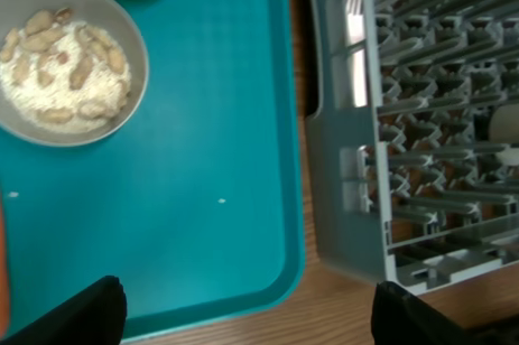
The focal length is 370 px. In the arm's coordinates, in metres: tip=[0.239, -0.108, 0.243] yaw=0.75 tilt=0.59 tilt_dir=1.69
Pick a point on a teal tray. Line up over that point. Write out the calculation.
Teal tray: at (160, 206)
Spot straight below the gripper: (146, 206)
Gap right in the image ≈ 0.013 m
Gap up in the image ≈ 0.000 m
Image right, in the arm's axes = (cos(yaw), sin(yaw)) = (cos(0.75), sin(0.75)) = (0.732, 0.682)
Image up, in the arm's axes = (-sin(yaw), cos(yaw)) = (-0.682, 0.732)
Move = gap right × image right + gap up × image up = 0.013 × (0.732, 0.682) + 0.000 × (-0.682, 0.732) = (0.010, 0.009) m
Target = tip + move = (0.239, -0.108) + (0.010, 0.009) = (0.249, -0.099) m
Length of the move = √(0.010² + 0.009²) = 0.013 m
Already lined up (within 0.02 m)? 0.013 < 0.02, so yes
